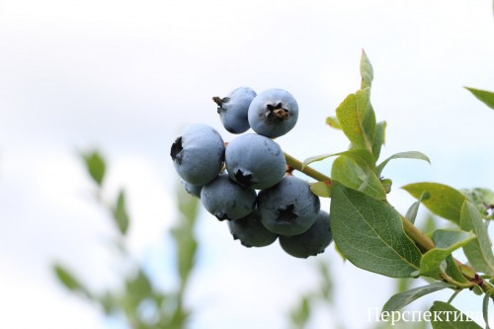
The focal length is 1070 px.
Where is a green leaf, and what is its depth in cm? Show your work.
Location: (371, 233)
Endpoints: (333, 181), (411, 275)
Size in pixels = sqrt((411 - 333)^2 + (275 - 181)^2) = 122 px
Real size: about 3.1 cm
Depth = focal length * real size / size in pixels = 1070 * 3.1 / 122 = 27.2 cm
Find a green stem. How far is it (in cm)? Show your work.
Location: (305, 169)
Endpoints: (285, 157), (330, 182)
Size in pixels = sqrt((330 - 285)^2 + (182 - 157)^2) = 51 px
Real size: about 1.4 cm
Depth = focal length * real size / size in pixels = 1070 * 1.4 / 51 = 29.4 cm
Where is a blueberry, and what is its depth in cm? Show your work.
Location: (288, 206)
Endpoints: (260, 212), (318, 200)
Size in pixels = sqrt((318 - 260)^2 + (212 - 200)^2) = 59 px
Real size: about 1.5 cm
Depth = focal length * real size / size in pixels = 1070 * 1.5 / 59 = 27.2 cm
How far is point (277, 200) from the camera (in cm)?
27.4
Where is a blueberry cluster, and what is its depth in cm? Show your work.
Location: (252, 174)
Endpoints: (212, 99), (303, 257)
Size in pixels = sqrt((303 - 212)^2 + (257 - 99)^2) = 182 px
Real size: about 4.7 cm
Depth = focal length * real size / size in pixels = 1070 * 4.7 / 182 = 27.6 cm
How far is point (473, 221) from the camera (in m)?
0.270
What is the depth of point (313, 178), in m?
0.277
